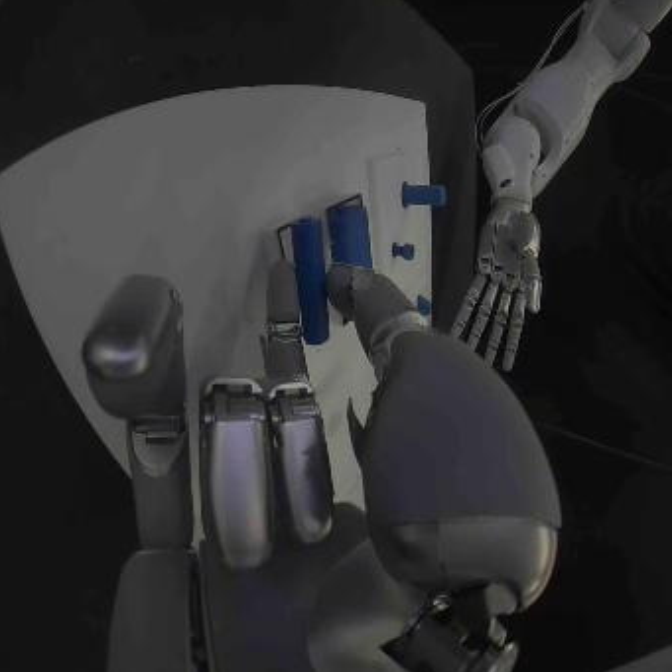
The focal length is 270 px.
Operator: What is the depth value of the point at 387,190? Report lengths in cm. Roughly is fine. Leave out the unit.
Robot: 24
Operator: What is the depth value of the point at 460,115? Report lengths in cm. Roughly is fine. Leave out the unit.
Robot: 44
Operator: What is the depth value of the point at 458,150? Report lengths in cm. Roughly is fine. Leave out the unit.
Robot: 45
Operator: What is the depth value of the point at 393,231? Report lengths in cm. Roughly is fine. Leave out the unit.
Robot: 26
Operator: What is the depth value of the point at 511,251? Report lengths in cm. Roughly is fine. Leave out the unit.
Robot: 33
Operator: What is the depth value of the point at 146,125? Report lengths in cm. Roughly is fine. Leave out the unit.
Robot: 9
